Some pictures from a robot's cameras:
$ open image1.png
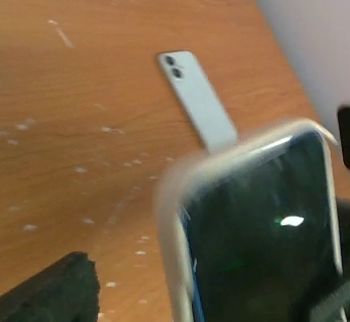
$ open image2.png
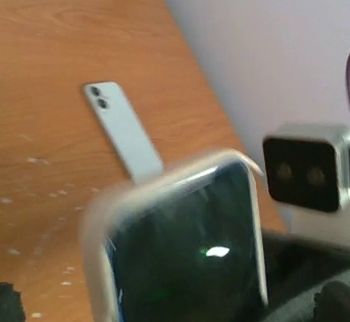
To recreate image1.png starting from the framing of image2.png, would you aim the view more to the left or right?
Left.
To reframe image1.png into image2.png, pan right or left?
Right.
